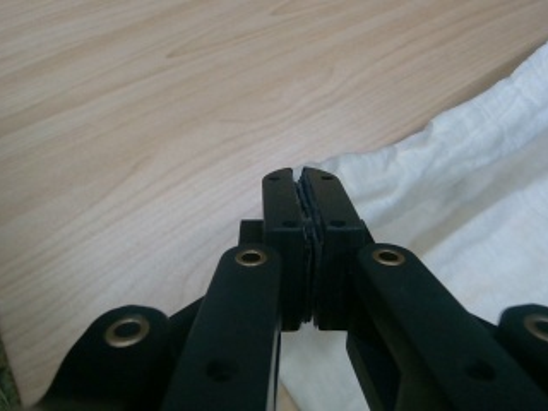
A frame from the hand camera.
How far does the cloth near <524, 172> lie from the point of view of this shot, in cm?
About 19.8 cm
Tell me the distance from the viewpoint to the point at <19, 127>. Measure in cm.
About 20.9 cm
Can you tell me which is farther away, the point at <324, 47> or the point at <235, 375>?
The point at <324, 47>
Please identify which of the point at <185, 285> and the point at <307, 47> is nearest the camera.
The point at <185, 285>
